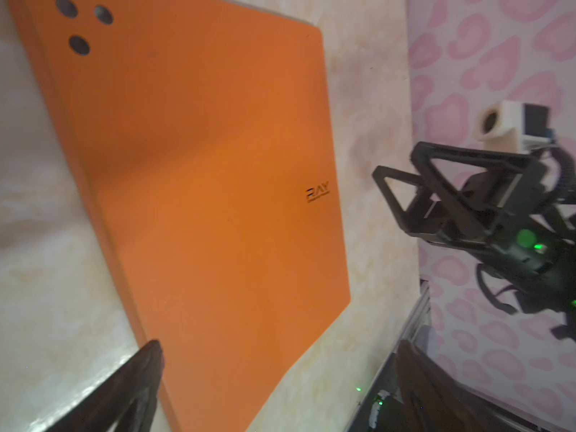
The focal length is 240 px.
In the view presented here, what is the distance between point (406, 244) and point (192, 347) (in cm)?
43.6

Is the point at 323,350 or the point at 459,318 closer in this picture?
the point at 323,350

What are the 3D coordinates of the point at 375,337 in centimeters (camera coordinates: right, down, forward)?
(14.5, 19.2, 41.5)

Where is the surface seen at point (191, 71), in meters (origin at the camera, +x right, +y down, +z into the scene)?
(-0.067, -0.093, 0.164)

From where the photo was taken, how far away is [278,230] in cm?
23.1

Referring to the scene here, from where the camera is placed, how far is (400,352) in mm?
93

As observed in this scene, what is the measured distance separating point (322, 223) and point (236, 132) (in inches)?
5.51

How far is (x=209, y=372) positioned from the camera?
0.624 ft

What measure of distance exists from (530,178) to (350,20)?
0.253 m

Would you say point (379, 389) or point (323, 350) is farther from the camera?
point (379, 389)

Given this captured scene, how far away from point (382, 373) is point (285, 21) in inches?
19.98

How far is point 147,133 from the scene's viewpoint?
5.78 inches

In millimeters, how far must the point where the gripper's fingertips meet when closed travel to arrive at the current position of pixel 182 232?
108

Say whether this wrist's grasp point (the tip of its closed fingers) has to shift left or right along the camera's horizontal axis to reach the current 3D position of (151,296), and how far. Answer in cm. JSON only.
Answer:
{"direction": "left", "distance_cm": 8.5}

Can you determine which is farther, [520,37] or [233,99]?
[520,37]

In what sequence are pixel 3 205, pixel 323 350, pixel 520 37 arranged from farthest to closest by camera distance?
1. pixel 520 37
2. pixel 323 350
3. pixel 3 205

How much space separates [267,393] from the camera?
23.6cm

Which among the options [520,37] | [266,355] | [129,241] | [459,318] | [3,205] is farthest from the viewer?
[459,318]

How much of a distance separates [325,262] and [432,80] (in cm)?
41.8

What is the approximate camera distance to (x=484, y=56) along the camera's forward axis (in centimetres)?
42.2

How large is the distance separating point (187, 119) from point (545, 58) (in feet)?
1.743

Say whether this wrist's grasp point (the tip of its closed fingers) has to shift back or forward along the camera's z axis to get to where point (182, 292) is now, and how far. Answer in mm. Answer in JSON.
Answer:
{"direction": "forward", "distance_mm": 76}

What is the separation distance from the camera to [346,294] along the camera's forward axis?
0.329 m

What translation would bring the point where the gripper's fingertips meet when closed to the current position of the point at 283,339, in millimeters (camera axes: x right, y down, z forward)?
(-1, 67, 152)

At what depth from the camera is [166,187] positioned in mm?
157

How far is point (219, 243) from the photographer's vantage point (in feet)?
0.612

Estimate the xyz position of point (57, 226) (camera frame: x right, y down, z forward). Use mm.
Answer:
(-122, 5, 121)
